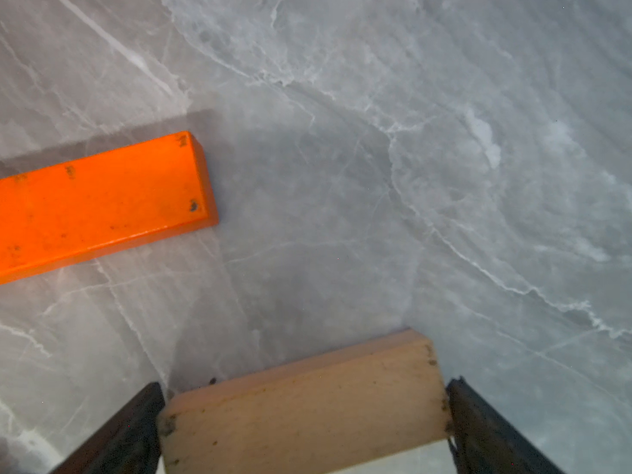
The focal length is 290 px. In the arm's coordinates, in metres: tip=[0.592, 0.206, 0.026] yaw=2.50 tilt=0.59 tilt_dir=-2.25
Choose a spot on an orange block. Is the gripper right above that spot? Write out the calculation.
Orange block: pixel (64, 209)
Where the gripper would land: (310, 399)
Gap right in the picture ≈ -0.080 m
Gap up in the picture ≈ 0.057 m
Picture right, in the arm's axes = (cos(yaw), sin(yaw)) = (cos(2.50), sin(2.50)) = (-0.801, 0.598)
Picture up, in the arm's axes = (-sin(yaw), cos(yaw)) = (-0.598, -0.801)
Move = gap right * picture right + gap up * picture up = -0.080 * (-0.801, 0.598) + 0.057 * (-0.598, -0.801) = (0.030, -0.093) m
Goal = tip + move = (0.592, 0.206) + (0.030, -0.093) = (0.622, 0.113) m
Length of the move = sqrt(0.030^2 + (-0.093)^2) = 0.098 m
Lined up (within 0.02 m)? 0.098 >= 0.02, so no
